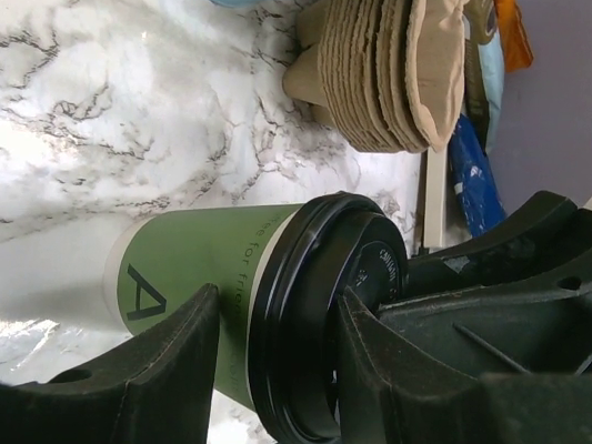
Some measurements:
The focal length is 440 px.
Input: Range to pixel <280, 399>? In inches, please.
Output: approximately 4.9 inches
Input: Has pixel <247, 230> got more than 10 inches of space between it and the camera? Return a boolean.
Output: false
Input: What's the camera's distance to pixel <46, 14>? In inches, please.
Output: approximately 6.5 inches
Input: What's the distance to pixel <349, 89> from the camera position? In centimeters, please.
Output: approximately 25.1 centimeters
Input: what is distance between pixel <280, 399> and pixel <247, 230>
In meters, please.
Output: approximately 0.057 meters
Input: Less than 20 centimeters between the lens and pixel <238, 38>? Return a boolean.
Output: false
